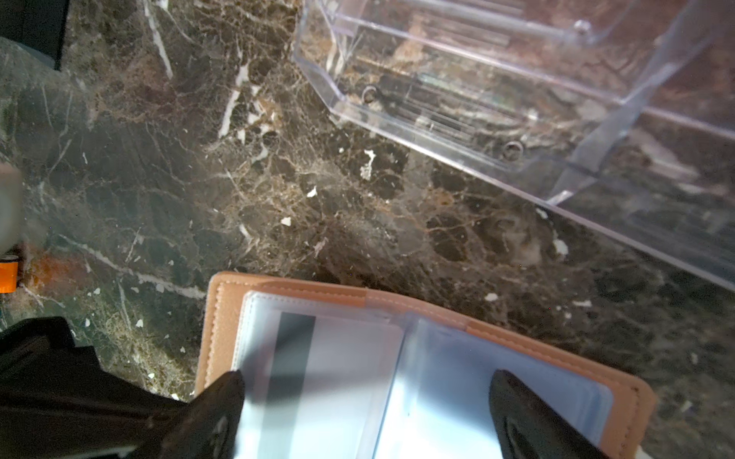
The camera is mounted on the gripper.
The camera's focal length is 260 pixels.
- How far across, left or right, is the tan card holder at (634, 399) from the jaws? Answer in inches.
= right by 3.6
